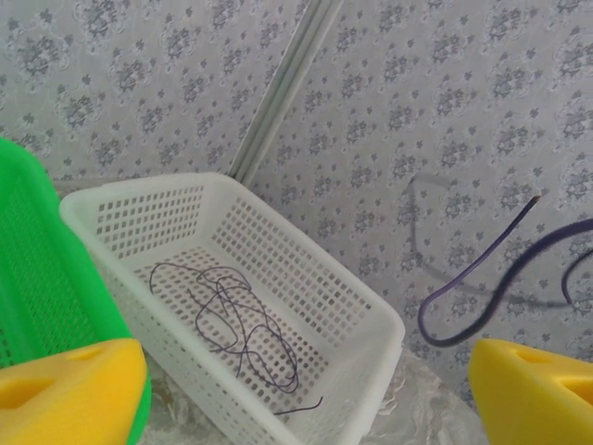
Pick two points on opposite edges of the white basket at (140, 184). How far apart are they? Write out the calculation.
Actual size ~ 35.0 cm
Edges: (92, 188), (371, 424)
Apparent size = sqrt((371 - 92)**2 + (424 - 188)**2) = 365 px
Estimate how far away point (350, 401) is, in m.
0.346
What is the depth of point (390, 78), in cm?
64.9
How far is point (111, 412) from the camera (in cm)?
8.0
